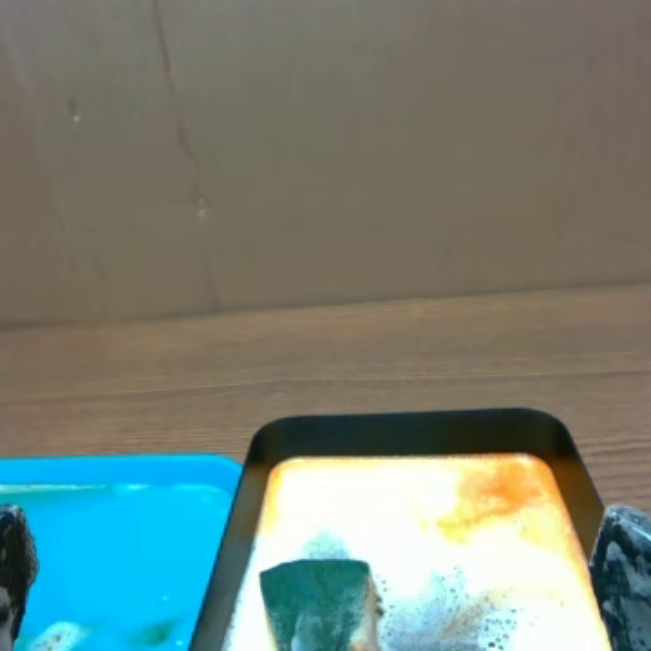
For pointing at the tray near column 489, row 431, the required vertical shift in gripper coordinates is down.
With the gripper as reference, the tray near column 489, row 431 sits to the right.
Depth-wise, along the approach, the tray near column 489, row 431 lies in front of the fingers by 235 mm.
